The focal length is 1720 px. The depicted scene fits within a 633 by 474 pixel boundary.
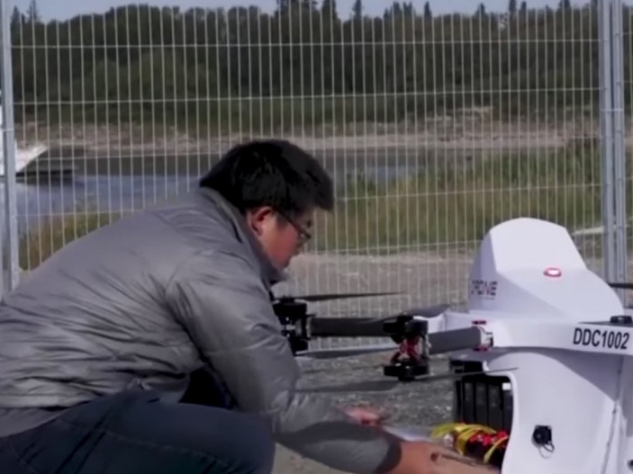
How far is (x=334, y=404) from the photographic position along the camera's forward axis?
13.9ft

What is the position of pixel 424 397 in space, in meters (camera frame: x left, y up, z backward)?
(-0.59, -0.87, -9.32)

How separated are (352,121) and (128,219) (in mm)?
5859

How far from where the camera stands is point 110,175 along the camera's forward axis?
30.4ft

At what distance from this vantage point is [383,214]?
1005 centimetres

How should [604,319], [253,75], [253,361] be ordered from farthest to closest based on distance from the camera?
[253,75] → [604,319] → [253,361]

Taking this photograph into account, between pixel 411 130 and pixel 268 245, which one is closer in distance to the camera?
pixel 268 245

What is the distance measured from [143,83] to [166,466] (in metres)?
5.58

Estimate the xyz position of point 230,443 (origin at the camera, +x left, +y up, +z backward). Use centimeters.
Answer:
(20, -47, -395)

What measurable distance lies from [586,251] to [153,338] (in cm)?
672

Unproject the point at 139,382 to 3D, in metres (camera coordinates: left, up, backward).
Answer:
(0.41, -0.34, -4.02)

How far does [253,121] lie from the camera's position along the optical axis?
9633mm

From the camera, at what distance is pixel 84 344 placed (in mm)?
3889

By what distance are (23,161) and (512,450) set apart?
4.59 m

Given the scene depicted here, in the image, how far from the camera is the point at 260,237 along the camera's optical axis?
13.4 feet

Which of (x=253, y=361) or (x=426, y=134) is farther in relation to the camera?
(x=426, y=134)

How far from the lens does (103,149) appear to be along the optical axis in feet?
30.0

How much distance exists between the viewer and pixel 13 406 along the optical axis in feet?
12.8

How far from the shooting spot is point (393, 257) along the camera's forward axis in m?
10.2

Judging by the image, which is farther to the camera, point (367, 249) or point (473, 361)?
point (367, 249)

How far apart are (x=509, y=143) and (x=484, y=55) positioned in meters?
0.55

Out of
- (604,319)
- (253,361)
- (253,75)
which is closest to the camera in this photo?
(253,361)

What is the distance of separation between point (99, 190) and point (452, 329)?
14.4 feet
